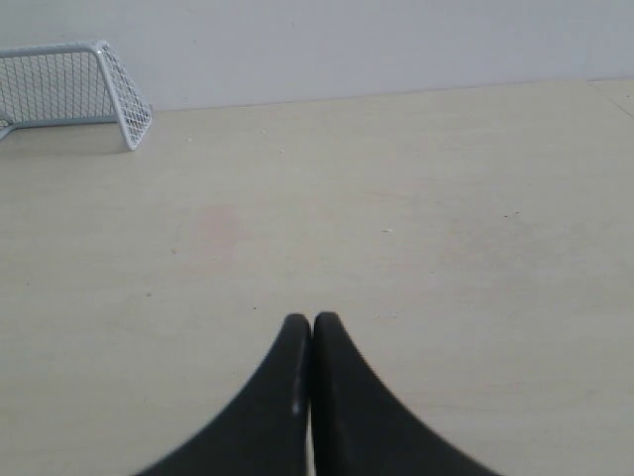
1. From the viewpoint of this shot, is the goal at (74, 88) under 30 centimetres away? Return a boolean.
False
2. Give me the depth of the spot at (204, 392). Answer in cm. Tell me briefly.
About 29.8 centimetres from the camera.
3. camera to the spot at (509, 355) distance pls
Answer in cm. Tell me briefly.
Depth: 30.4 centimetres.
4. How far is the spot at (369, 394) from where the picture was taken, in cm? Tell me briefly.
Approximately 8.1 centimetres.
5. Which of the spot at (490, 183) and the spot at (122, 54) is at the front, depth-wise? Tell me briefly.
Looks like the spot at (490, 183).
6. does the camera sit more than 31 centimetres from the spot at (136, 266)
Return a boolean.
True
